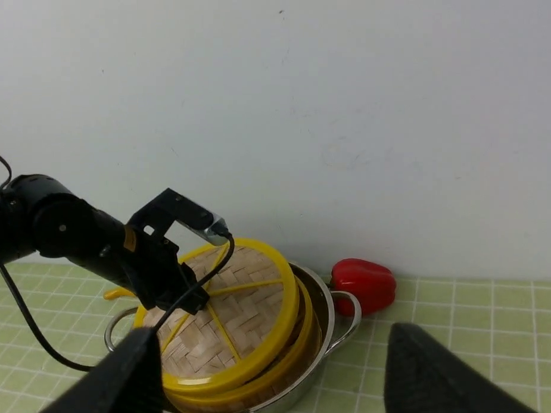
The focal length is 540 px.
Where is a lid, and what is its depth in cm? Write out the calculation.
Pixel: (221, 344)
Edges: (175, 391), (287, 262)
Size in the image = sqrt((287 - 175)**2 + (391 - 262)**2) = 171 px
Real size ~ 21.0 cm
Depth = focal length * real size / size in the image = 540 * 21.0 / 171 = 66.3 cm
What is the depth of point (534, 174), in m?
0.629
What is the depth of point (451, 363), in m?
0.096
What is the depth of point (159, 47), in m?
0.663
